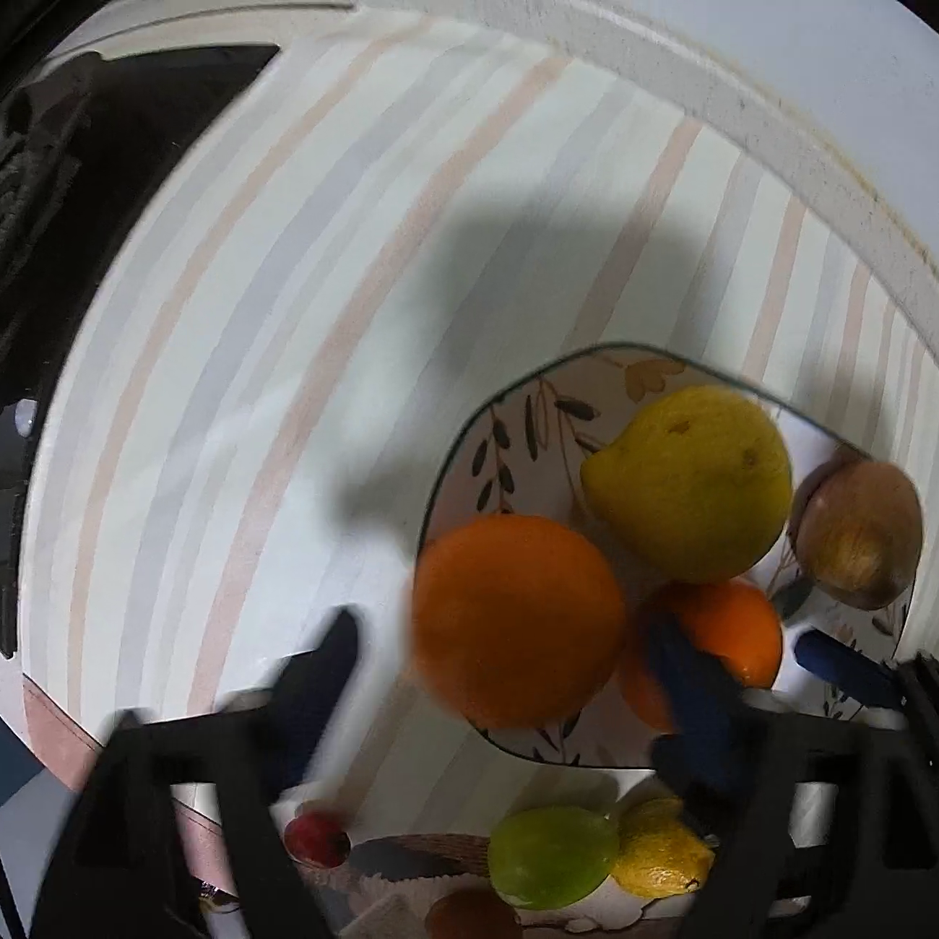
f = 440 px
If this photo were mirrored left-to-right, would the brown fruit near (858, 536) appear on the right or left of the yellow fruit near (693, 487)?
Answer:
left
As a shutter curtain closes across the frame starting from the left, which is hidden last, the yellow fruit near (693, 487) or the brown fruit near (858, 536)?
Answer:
the brown fruit
